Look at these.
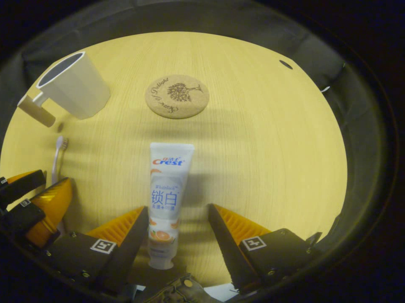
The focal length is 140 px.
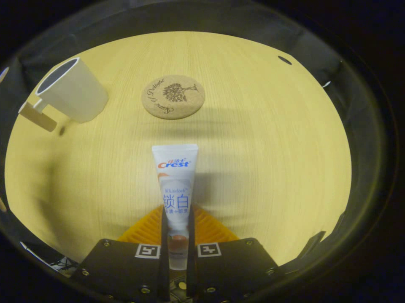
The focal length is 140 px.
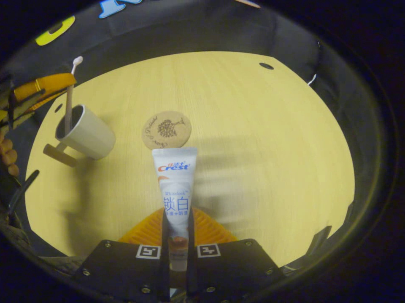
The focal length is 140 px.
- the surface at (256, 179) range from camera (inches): 8.0
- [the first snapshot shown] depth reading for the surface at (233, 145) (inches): 6.8
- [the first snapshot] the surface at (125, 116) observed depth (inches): 6.3
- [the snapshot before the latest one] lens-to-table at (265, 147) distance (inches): 7.0
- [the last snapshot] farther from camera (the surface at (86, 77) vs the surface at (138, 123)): surface at (86, 77)
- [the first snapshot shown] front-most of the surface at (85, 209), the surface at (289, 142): surface at (85, 209)
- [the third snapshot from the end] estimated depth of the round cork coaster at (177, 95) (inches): 7.0
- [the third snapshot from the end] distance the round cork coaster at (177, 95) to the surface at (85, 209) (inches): 8.9
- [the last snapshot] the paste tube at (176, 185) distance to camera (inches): 4.6
